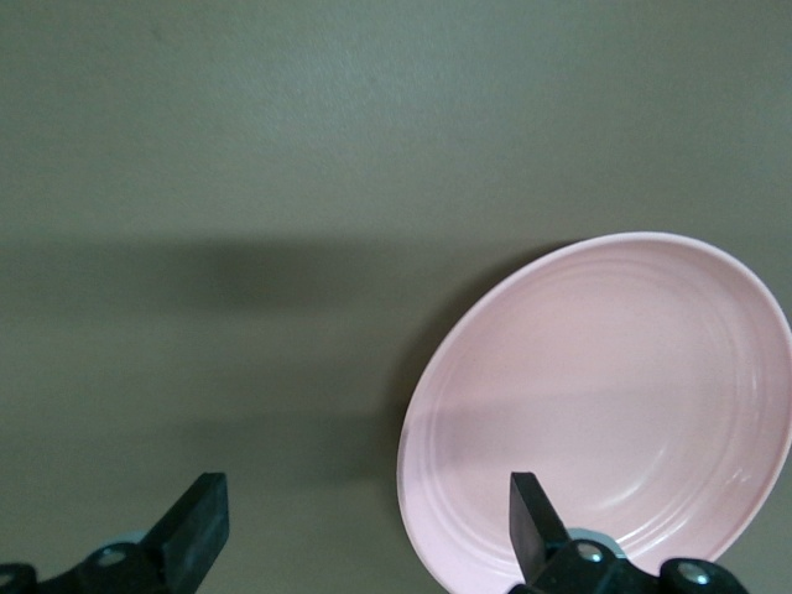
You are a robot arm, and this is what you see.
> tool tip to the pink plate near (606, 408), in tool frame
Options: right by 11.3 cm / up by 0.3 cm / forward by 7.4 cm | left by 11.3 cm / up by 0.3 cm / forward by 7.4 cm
right by 11.3 cm / up by 0.3 cm / forward by 7.4 cm
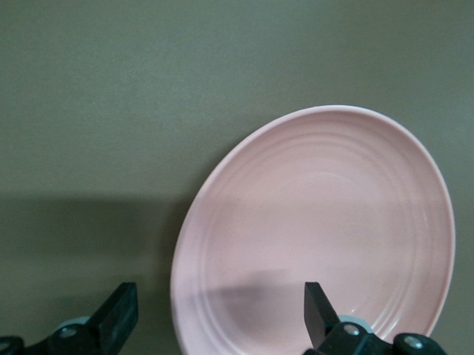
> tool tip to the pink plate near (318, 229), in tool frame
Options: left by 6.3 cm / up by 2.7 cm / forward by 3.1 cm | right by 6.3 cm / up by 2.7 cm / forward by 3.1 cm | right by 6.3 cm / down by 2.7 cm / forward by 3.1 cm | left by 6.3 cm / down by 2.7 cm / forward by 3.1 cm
right by 6.3 cm / up by 2.7 cm / forward by 3.1 cm
